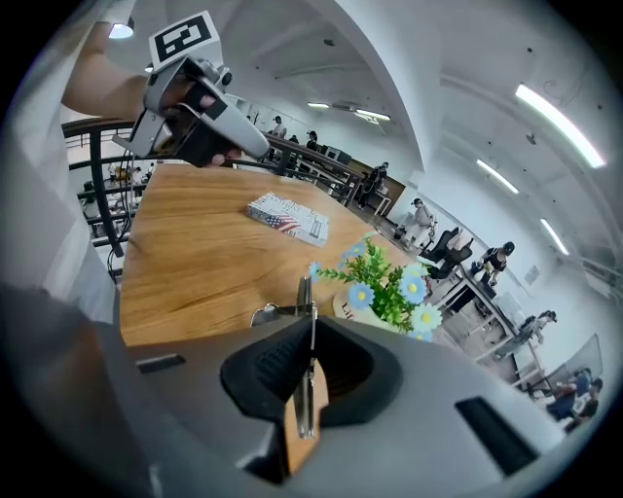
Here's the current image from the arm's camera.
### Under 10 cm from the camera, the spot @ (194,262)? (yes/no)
no

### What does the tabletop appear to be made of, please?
Wood, or a wood-look material

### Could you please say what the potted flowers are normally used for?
They are normally used as decoration to brighten up a space.

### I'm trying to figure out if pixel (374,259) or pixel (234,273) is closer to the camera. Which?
Weighing pixel (374,259) against pixel (234,273) for camera distance, the nearer is pixel (374,259).

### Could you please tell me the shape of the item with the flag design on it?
A flat rectangular box

